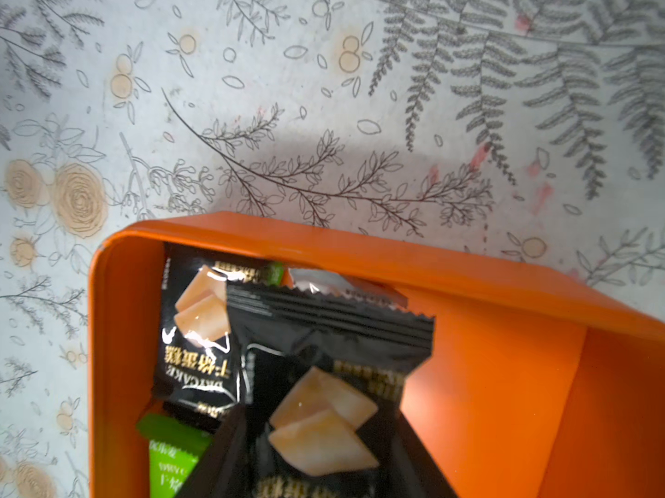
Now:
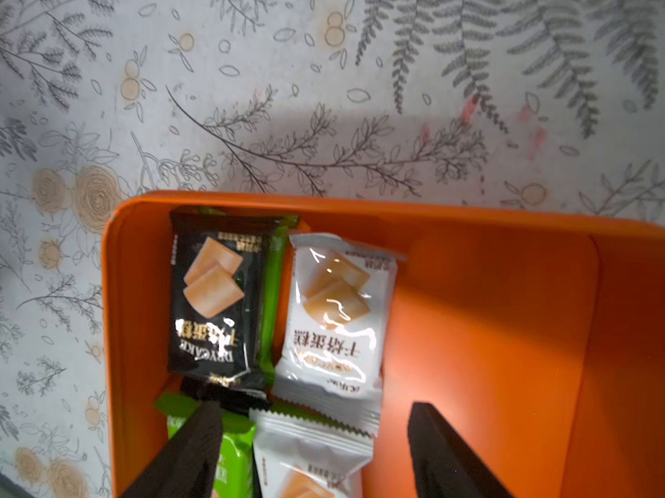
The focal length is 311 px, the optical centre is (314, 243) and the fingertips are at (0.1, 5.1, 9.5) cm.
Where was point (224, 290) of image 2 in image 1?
[217, 320]
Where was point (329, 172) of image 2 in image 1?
[332, 201]
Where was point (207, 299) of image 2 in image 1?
[199, 328]
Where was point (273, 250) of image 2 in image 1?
[271, 280]
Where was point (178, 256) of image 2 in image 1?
[170, 281]
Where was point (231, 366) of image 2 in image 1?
[221, 397]
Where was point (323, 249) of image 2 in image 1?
[323, 285]
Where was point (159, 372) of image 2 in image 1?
[142, 392]
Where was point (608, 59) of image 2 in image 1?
[619, 125]
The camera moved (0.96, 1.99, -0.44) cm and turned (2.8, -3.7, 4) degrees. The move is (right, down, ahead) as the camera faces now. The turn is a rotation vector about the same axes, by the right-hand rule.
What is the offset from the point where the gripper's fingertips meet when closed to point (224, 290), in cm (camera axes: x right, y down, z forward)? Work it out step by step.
Match in image 1: (217, 320)
Lens distortion: small
With the camera's turn undone = (217, 320) rotated by (-2.8, 3.7, -4) degrees = (244, 341)
Disparity in y = 341 - 290 = 51 px
Pixels from centre = 341 - 243 = 98 px
Depth = (focal length · move down - pixels from centre · move ahead) / disparity = (311 · 1.99 - 98 · (-0.44)) / 51 = (618.89 - (-43.12)) / 51 = 662.01 / 51 = 13.0 cm
Right of the camera ≈ -3.8 cm
Down from the camera ≈ 1.8 cm
From the fingertips = (right, down, depth) - fingertips = (-3.8, 1.8, 13.0) - (0.1, 5.1, 9.5) = (-3.9, -3.3, 3.5) cm
Between the fingers? no
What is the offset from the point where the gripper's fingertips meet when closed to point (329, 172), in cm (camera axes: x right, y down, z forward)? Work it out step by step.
Match in image 1: (332, 201)
Lens distortion: small
With the camera's turn undone = (332, 201) rotated by (-2.8, 3.7, -4) degrees = (350, 214)
Disparity in y = 214 - 172 = 42 px
Pixels from centre = 214 - 243 = -29 px
Depth = (focal length · move down - pixels from centre · move ahead) / disparity = (311 · 1.99 - (-29) · (-0.44)) / 42 = (618.89 - 12.76) / 42 = 606.13 / 42 = 14.4 cm
Right of the camera ≈ 0.7 cm
Down from the camera ≈ -3.1 cm
From the fingertips = (right, down, depth) - fingertips = (0.7, -3.1, 14.4) - (0.1, 5.1, 9.5) = (0.6, -8.2, 4.9) cm
Between the fingers? no
